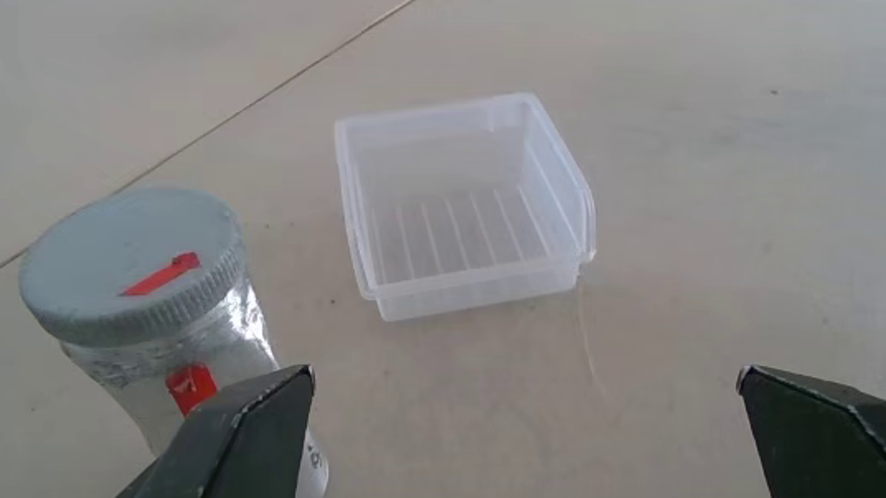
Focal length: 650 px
Grasp planning: width of the grey lid? Tell me briefly. -> Maybe 4.7 cm.
What distance separates the jar from the camera? Tell me briefly. -> Around 13.9 cm.
